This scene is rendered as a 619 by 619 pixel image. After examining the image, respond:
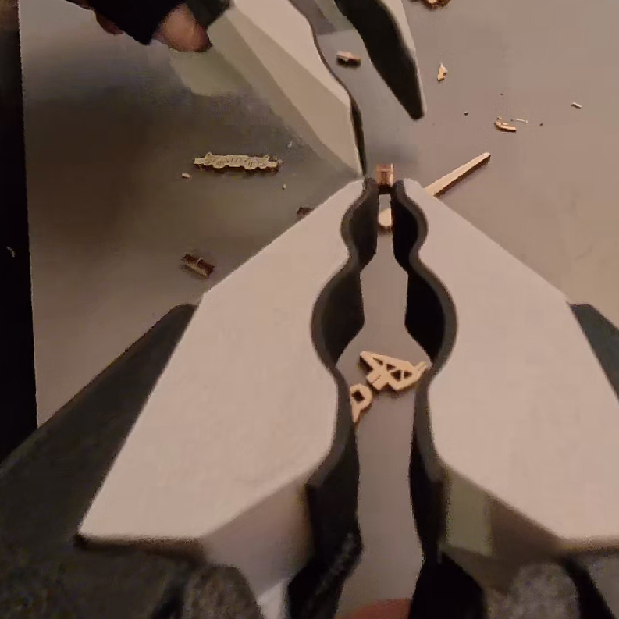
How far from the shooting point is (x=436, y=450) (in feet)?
0.24

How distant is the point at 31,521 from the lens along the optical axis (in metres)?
0.07

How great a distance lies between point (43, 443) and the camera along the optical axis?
0.260 ft

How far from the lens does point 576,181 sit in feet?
0.73

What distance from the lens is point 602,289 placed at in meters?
0.20

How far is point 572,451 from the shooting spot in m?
0.07

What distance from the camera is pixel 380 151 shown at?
0.794 ft

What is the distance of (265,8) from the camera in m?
0.17
